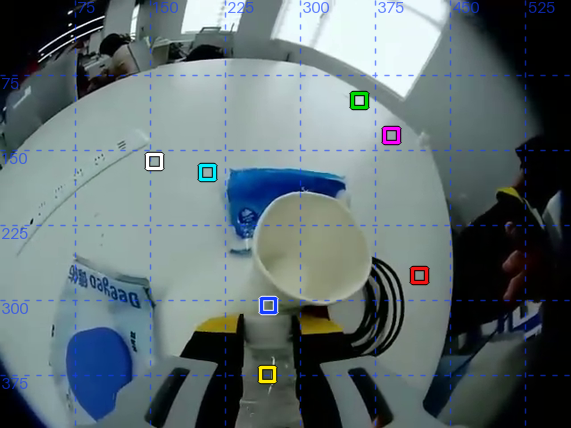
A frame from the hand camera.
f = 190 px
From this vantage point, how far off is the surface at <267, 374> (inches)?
4.9
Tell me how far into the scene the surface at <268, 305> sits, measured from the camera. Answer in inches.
6.1
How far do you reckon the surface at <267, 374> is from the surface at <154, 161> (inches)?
10.8
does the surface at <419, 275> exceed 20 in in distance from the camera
No
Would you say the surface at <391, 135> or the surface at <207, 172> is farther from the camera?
surface at <391, 135>
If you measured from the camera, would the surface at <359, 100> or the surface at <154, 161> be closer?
surface at <154, 161>
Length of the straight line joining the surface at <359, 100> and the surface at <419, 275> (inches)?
28.3
